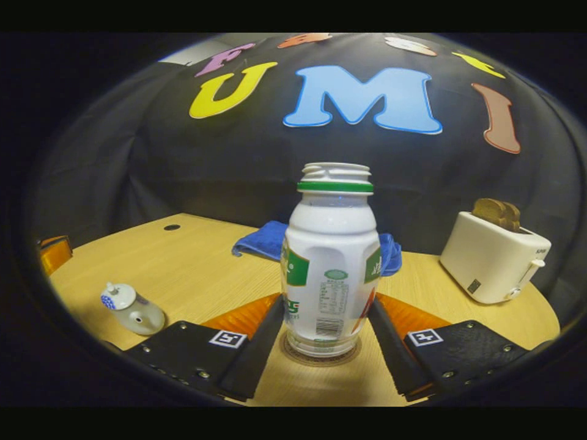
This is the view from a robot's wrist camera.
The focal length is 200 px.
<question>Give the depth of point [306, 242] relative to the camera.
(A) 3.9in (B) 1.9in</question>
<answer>(A) 3.9in</answer>
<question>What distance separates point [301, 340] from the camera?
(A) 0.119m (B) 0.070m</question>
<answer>(A) 0.119m</answer>
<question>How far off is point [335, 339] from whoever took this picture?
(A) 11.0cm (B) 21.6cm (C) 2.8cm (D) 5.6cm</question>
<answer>(A) 11.0cm</answer>
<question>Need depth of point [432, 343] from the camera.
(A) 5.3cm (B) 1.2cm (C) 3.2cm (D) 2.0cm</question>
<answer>(A) 5.3cm</answer>
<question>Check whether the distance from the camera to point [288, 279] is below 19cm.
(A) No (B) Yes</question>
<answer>(B) Yes</answer>
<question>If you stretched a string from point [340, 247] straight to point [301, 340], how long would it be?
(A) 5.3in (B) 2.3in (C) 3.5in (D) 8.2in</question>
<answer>(C) 3.5in</answer>
